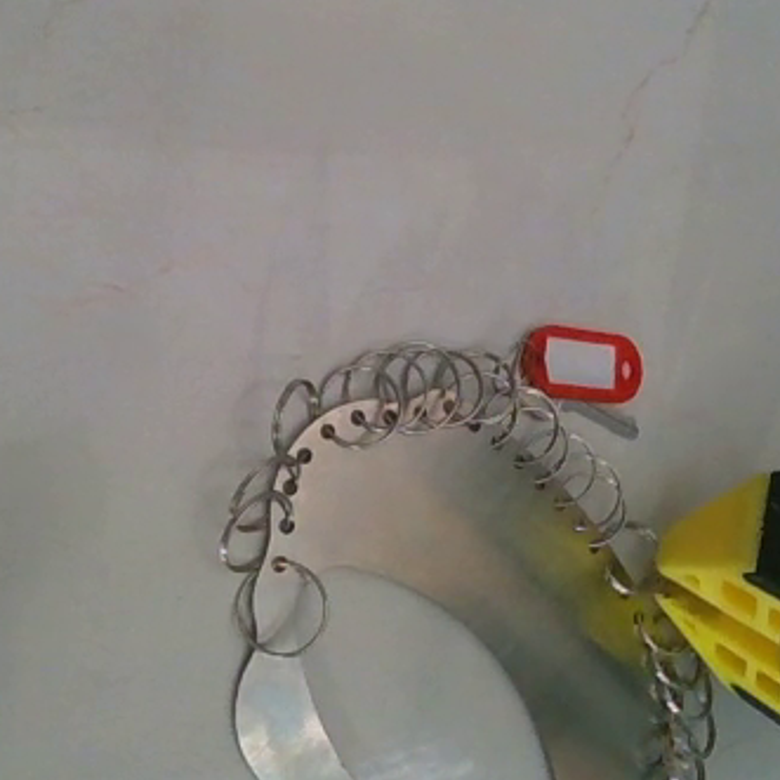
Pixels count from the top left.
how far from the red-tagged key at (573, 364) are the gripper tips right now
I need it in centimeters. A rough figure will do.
21 centimeters

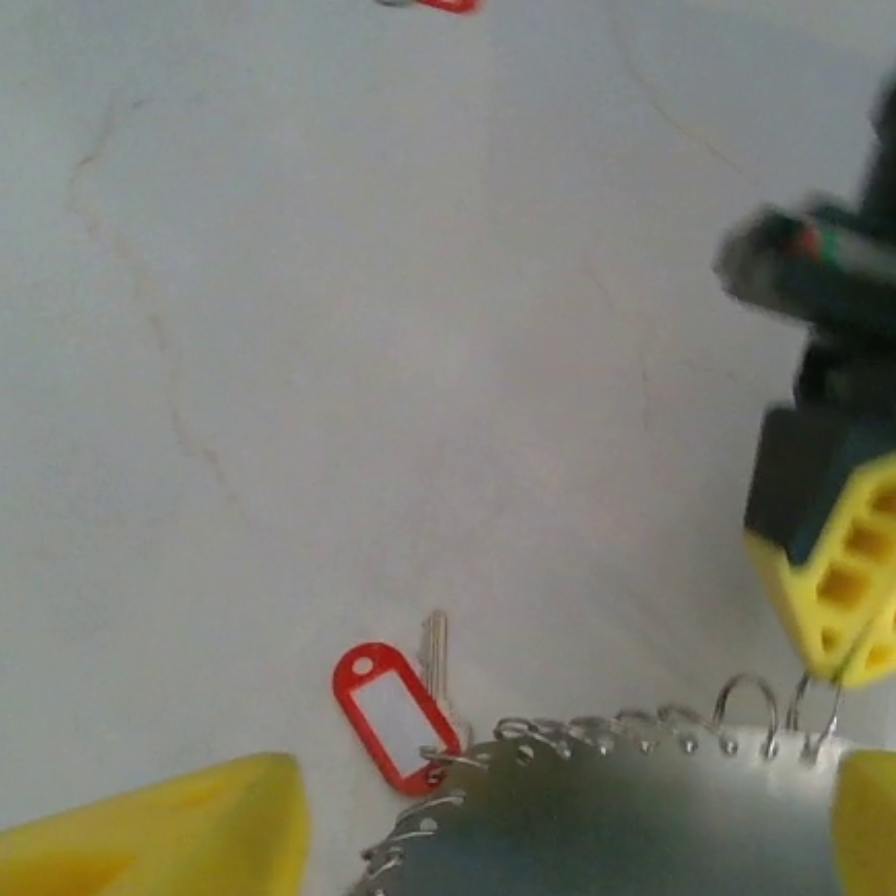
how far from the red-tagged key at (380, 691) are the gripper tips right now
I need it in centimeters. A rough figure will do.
15 centimeters

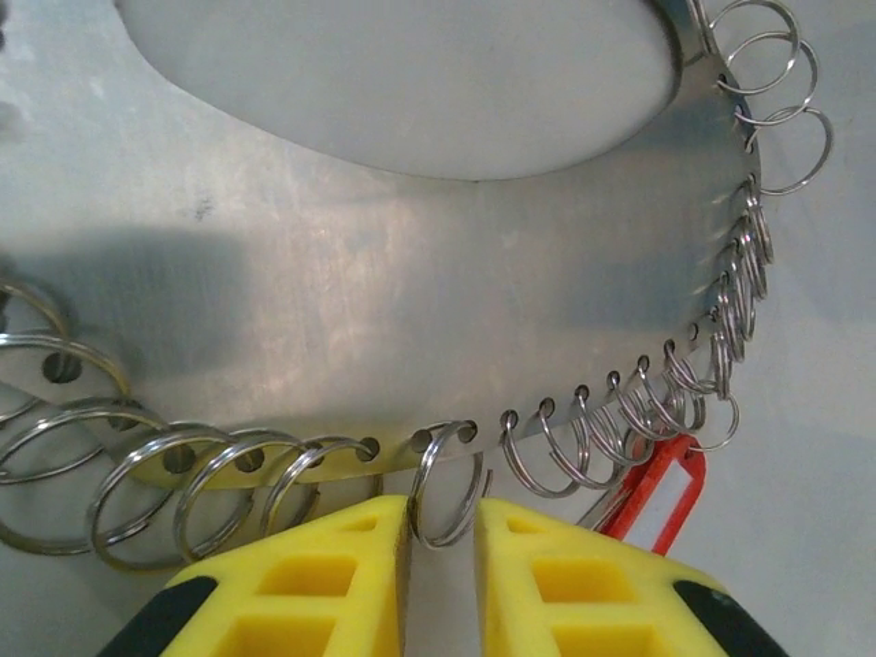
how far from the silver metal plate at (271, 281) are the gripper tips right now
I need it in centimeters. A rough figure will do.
5 centimeters

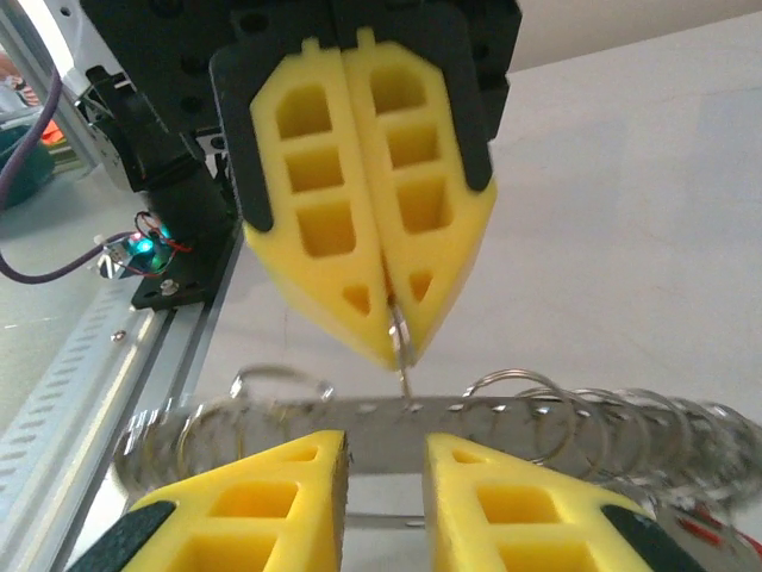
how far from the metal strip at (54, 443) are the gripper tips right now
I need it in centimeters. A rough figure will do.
28 centimeters

